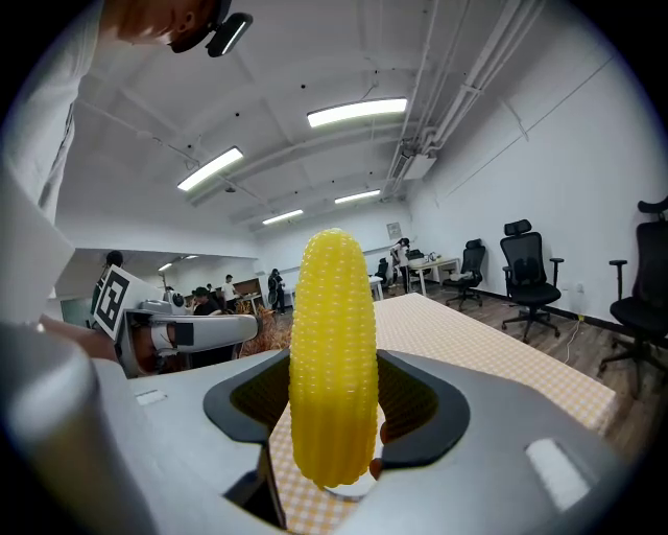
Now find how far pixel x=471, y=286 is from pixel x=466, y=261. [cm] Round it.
52 centimeters.

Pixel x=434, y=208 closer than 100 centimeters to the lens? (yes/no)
No.

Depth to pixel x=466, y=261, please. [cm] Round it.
230 centimeters.

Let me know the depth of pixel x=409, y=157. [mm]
2468 millimeters.

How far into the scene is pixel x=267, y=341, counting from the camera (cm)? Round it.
33 centimeters.

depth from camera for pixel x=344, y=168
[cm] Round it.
332 centimeters.

